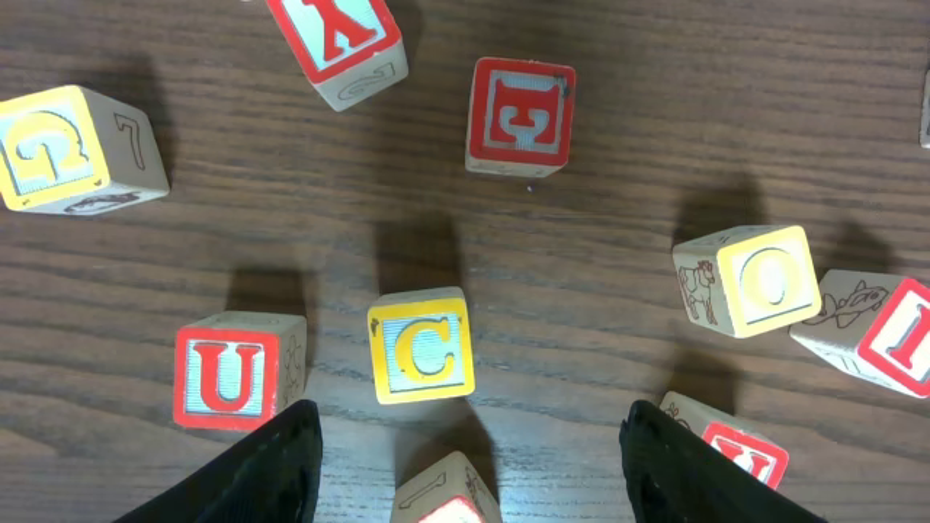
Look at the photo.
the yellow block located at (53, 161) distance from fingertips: 13.8cm
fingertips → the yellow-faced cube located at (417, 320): 5.0cm
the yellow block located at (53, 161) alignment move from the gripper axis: left 11.7cm, up 3.9cm
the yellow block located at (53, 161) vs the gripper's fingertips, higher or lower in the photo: higher
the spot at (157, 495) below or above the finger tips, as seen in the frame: below
